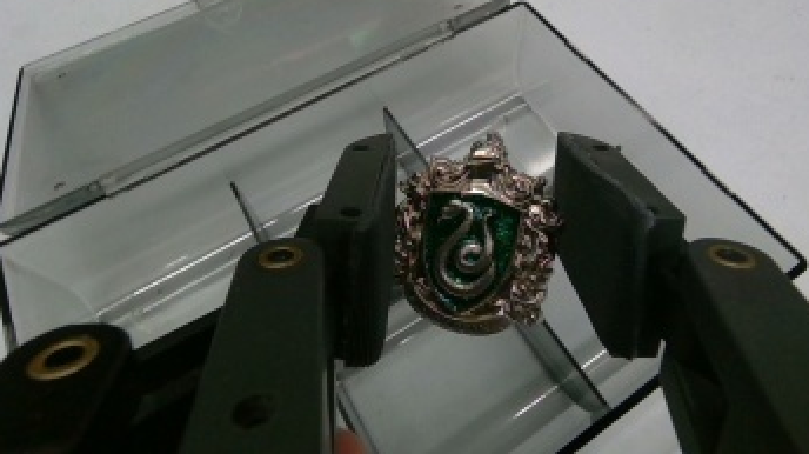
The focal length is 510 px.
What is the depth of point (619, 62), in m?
0.232
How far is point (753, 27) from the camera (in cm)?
24.1
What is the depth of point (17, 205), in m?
0.154
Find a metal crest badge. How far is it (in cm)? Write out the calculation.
Position in the image: (478, 222)
Edge pixels: (399, 227), (552, 237)
Size in pixels = sqrt((552 - 399)^2 + (237 - 227)^2) = 153 px
True size ≈ 2.7 cm
Distance = focal length * true size / size in pixels = 510 * 2.7 / 153 = 9.0 cm
